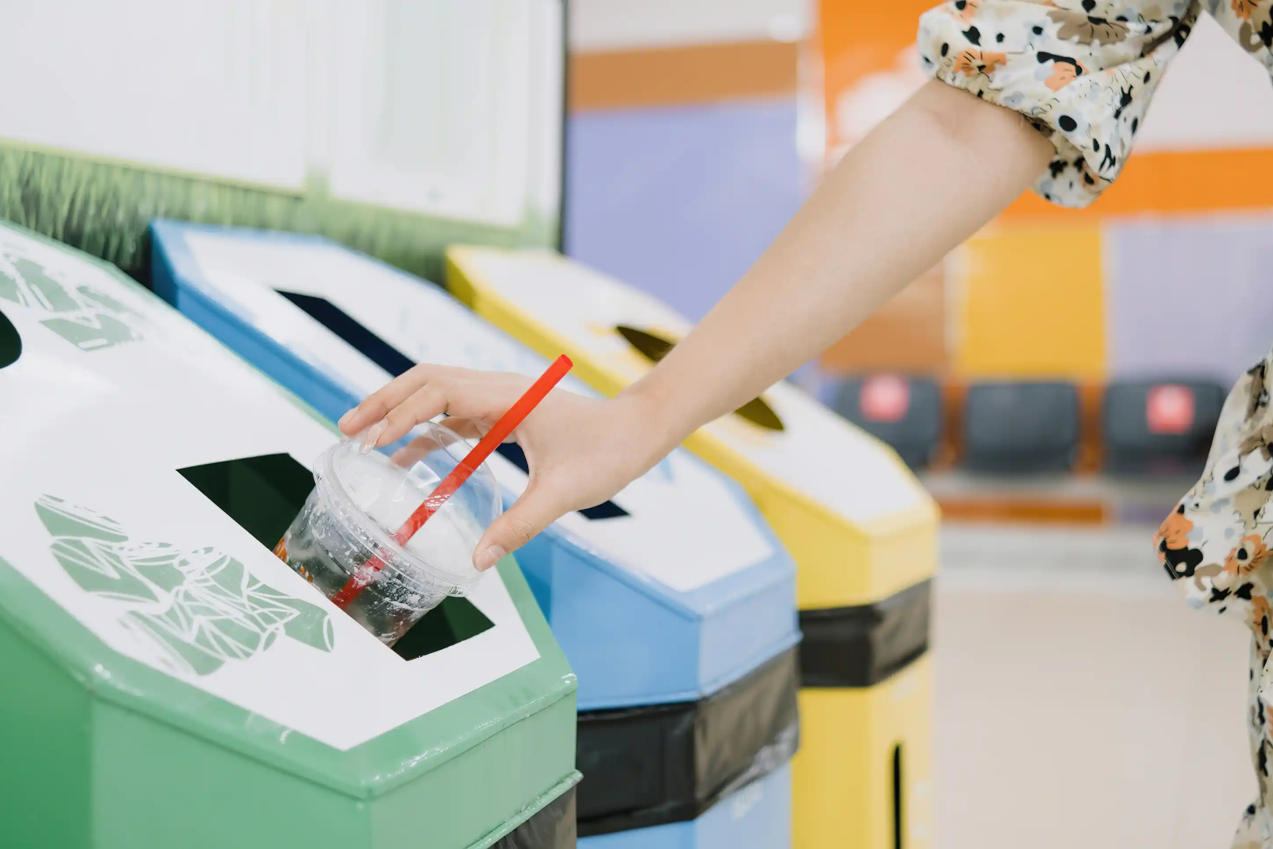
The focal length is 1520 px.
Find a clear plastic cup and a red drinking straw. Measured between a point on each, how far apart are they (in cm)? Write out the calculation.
Clear plastic cup: pixel (373, 518), depth: about 78.5 cm
Red drinking straw: pixel (458, 476), depth: about 79.1 cm
Gap across the image: about 4.8 cm
Depth gap = 79.1 - 78.5 = 0.6 cm
Distance = sqrt(gap across the image^2 + depth gap^2) = sqrt(4.8^2 + 0.6^2) = 4.8 cm
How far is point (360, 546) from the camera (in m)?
0.78
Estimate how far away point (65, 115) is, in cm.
102.6
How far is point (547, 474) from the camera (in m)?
0.76
